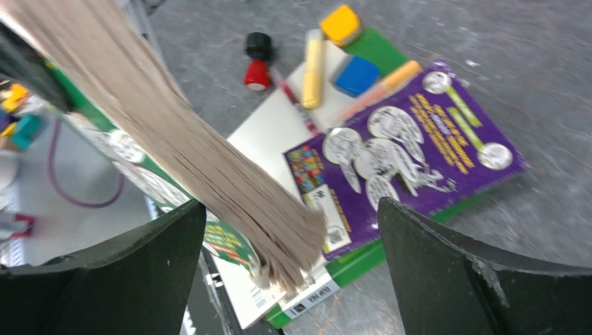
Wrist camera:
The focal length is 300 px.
### If the gripper must avoid moving toward the blue block at (356, 75), should it shift left or right in the camera image?
Left

### If the gripper closed right now aiming at the purple book, on which side of the gripper, from the camera's view, would the purple book be left behind, left or right?
Right

### If I add a logo on one half, which half keeps it off the purple book, left or right?
Left

